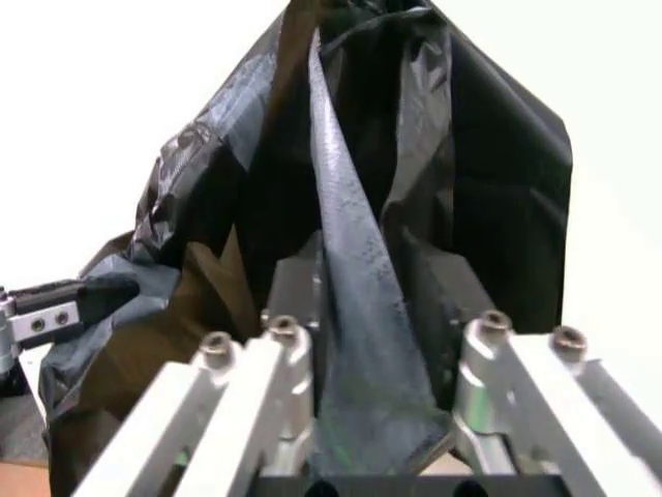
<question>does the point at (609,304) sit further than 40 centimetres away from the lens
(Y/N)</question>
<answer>N.</answer>
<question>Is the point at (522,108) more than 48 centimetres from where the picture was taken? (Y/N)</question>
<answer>N.</answer>
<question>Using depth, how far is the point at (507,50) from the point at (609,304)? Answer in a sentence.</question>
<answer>The point at (507,50) and the point at (609,304) sit about 17.0 centimetres from each other.</answer>
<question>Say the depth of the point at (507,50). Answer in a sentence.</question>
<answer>From where the picture was taken, the point at (507,50) is about 24.6 centimetres away.</answer>
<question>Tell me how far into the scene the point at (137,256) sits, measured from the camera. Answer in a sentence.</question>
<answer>From the look of it, the point at (137,256) is 21.4 centimetres from the camera.</answer>
